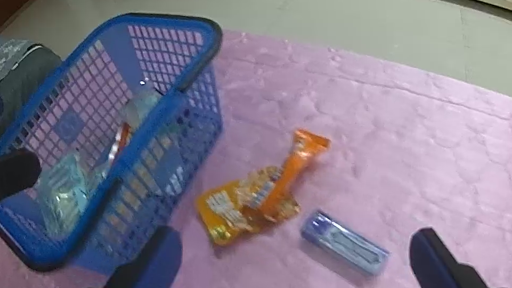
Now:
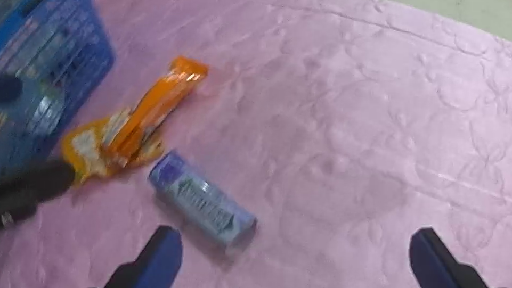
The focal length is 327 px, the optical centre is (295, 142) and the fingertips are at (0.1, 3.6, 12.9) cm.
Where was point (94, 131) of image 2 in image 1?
[226, 193]
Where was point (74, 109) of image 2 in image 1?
[193, 171]
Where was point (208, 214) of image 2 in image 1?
[358, 254]
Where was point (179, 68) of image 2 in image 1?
[305, 141]
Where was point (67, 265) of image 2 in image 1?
out of view
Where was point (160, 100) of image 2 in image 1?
[296, 169]
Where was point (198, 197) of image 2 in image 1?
[350, 242]
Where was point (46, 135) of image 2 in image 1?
[175, 196]
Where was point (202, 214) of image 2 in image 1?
[354, 254]
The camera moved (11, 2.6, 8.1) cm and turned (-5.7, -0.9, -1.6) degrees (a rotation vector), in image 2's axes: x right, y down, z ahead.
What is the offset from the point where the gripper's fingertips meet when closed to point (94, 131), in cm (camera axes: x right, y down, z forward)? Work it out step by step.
Match in image 1: (226, 193)
Lens distortion: too large to triangulate
Depth by eye ≈ 24.4 cm
Right of the camera ≈ -17.4 cm
Down from the camera ≈ -0.9 cm
Offset = (right, down, depth) − fingertips = (-17.4, -0.9, 24.4) − (0.1, 3.6, 12.9) = (-17.5, -4.5, 11.5) cm
Between the fingers? no
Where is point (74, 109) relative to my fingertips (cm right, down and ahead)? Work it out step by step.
Match in image 1: (193, 171)
Lens distortion: too large to triangulate
Depth by eye ≈ 26.0 cm
Right of the camera ≈ -21.1 cm
Down from the camera ≈ -3.1 cm
Offset = (right, down, depth) − fingertips = (-21.1, -3.1, 26.0) − (0.1, 3.6, 12.9) = (-21.2, -6.7, 13.1) cm
Between the fingers? no
